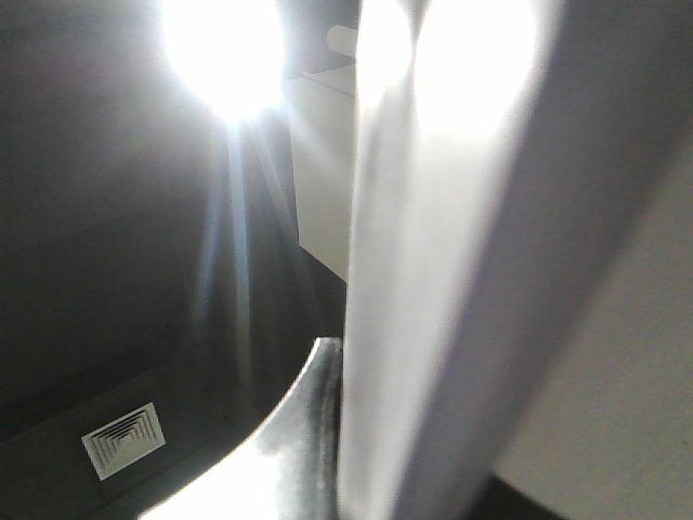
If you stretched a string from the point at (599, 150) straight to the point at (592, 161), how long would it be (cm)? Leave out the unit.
0.8

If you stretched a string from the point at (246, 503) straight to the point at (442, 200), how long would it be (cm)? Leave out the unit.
6.0

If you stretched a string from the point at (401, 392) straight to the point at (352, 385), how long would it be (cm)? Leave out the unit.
0.8

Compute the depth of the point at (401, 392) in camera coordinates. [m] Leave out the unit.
0.089

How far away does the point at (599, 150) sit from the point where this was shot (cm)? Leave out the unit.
11.9

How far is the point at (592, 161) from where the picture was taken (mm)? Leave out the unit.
113

